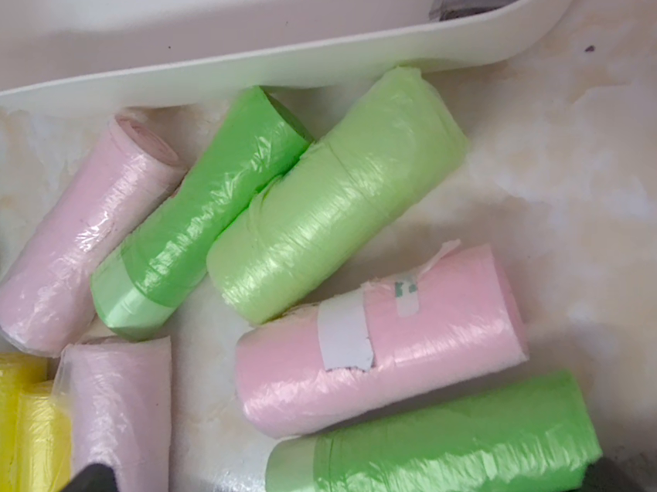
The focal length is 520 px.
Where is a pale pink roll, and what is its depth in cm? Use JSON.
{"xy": [447, 334], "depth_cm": 21.4}
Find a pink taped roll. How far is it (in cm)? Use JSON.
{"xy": [111, 382], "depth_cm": 27.3}
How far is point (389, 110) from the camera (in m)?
0.23
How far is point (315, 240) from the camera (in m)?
0.24
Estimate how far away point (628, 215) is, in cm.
23.7
